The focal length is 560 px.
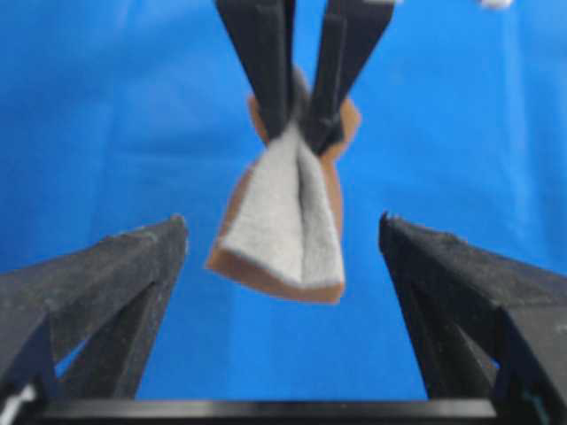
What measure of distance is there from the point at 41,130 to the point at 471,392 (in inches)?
13.20

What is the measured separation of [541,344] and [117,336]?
9.2 cm

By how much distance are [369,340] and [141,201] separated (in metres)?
0.161

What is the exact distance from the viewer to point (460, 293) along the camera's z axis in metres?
0.105

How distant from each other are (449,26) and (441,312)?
294mm

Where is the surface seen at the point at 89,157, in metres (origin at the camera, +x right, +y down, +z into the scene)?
(-0.120, -0.033, 0.365)

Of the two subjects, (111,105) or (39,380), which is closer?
(39,380)

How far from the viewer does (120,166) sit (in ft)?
1.185

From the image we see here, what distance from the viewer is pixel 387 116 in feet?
1.168

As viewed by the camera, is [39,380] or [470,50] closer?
[39,380]

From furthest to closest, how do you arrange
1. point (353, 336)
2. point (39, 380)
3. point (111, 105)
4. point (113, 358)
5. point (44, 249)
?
point (111, 105) > point (44, 249) > point (353, 336) > point (113, 358) > point (39, 380)

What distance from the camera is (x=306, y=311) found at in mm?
317

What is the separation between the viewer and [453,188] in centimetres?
33.4

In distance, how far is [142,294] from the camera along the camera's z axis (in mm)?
142

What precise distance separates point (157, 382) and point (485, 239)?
20.1 cm

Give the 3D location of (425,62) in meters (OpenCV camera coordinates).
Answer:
(0.099, -0.096, 0.368)

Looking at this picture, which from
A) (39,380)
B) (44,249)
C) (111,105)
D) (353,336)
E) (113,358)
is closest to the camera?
(39,380)

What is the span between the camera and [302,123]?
0.716ft

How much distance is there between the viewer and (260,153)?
14.02 inches

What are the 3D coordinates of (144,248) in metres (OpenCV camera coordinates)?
(-0.030, 0.009, 0.132)

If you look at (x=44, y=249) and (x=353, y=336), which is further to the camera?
(x=44, y=249)

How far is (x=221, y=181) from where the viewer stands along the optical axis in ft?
1.152

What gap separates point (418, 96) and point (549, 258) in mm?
126
